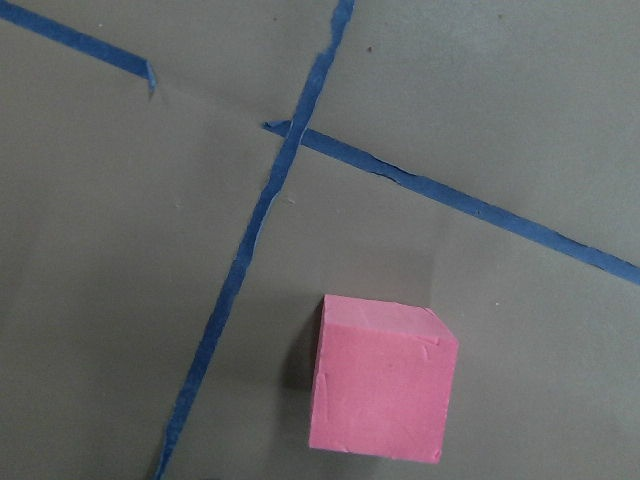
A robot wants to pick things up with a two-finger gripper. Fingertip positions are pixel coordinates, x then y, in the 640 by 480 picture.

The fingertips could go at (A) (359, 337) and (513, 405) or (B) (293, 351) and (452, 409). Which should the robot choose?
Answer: B

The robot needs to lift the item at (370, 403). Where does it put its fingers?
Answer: [[294, 358], [454, 379]]

